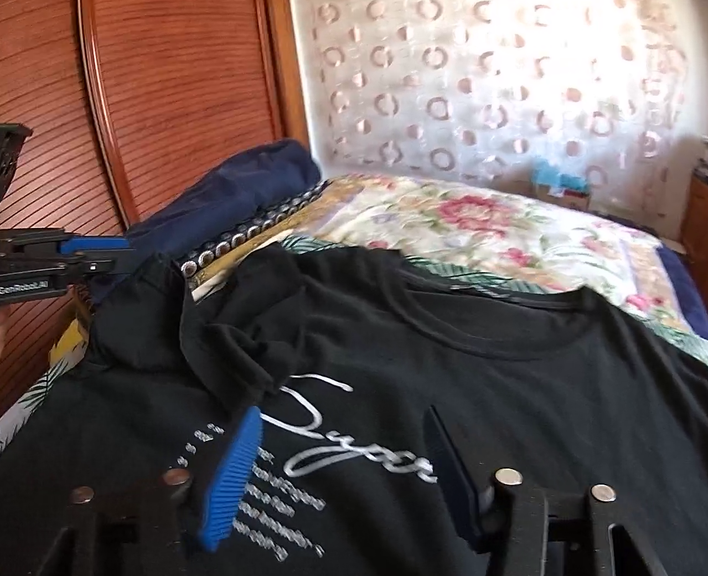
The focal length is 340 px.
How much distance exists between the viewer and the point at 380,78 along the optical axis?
1.81 metres

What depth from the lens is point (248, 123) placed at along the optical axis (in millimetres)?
1137

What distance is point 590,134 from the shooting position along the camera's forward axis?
139.9cm

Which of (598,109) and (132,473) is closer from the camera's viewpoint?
(132,473)

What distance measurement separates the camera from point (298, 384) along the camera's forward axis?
0.687 ft

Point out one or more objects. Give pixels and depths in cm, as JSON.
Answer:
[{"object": "wooden wardrobe", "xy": [151, 84], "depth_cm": 74.1}]

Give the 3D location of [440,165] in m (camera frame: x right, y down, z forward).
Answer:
(0.504, -0.722, 1.938)

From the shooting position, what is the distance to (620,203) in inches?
57.51

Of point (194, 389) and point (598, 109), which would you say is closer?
point (194, 389)

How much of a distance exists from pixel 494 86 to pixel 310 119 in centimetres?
119.5

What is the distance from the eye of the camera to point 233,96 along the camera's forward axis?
103.9cm

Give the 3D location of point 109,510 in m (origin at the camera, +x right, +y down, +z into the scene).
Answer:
(-0.058, 0.050, 0.055)

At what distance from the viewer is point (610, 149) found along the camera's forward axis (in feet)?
4.49

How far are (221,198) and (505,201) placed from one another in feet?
3.52

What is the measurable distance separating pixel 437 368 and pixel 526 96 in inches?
73.45

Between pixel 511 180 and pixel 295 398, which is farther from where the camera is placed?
pixel 511 180

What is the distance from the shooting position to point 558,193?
58.04 inches

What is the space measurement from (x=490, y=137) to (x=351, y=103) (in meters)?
0.85
